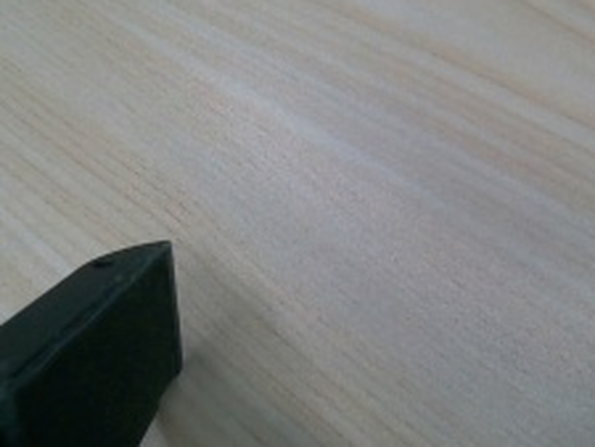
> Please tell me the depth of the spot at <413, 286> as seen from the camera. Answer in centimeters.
10.2 centimeters
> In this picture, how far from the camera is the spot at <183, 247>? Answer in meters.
0.113 meters
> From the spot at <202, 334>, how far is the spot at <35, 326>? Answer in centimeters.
4.1 centimeters
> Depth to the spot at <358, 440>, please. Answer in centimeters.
9.2 centimeters
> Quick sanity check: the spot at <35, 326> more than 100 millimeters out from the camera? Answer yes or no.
no
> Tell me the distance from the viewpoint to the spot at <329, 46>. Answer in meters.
0.131 meters
